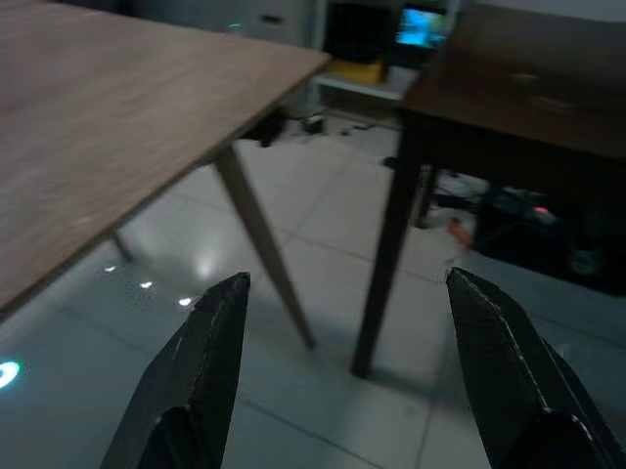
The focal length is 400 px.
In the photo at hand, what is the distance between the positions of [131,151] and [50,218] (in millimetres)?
92

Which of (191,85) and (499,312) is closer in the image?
(499,312)

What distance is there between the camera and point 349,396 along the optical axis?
0.88 meters

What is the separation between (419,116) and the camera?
0.46 m

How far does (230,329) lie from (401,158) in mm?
453

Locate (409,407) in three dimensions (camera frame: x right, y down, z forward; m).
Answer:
(0.204, 0.382, 0.869)

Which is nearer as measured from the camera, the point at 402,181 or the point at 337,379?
the point at 402,181

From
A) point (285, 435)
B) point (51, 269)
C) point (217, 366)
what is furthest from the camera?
point (285, 435)

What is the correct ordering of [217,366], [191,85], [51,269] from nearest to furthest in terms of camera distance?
[217,366] < [51,269] < [191,85]

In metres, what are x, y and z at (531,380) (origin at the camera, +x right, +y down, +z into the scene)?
(0.038, 0.026, 0.070)

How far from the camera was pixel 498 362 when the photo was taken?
8.2cm

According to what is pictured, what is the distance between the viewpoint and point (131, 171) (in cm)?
31.4

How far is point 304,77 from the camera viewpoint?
475mm

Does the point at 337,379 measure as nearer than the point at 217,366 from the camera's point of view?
No

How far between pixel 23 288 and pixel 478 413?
0.813 ft

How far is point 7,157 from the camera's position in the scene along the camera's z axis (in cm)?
32.3

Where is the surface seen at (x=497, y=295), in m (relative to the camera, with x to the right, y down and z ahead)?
(0.041, 0.014, 0.090)

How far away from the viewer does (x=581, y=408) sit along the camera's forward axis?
0.07m

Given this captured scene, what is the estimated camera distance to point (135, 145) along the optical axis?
1.129ft

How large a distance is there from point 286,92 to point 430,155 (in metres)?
0.19

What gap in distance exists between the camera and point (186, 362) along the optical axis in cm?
7.4

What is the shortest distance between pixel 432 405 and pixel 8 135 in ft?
2.90

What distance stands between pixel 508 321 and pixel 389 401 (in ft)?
2.89
